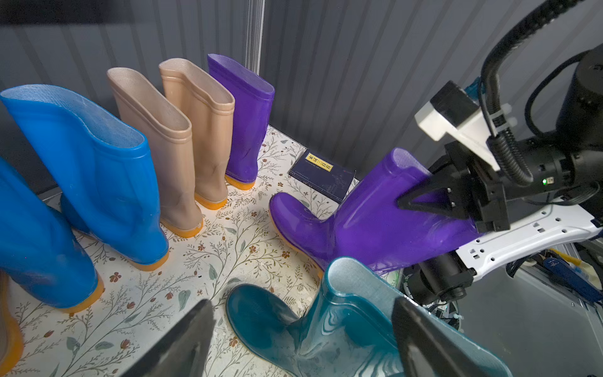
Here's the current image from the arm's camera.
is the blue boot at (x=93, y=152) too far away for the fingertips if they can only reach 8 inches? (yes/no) yes
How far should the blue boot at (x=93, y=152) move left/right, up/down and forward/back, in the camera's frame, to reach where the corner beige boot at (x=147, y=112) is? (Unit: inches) right 1.8 inches, then up 2.0 inches, then forward 1.0 inches
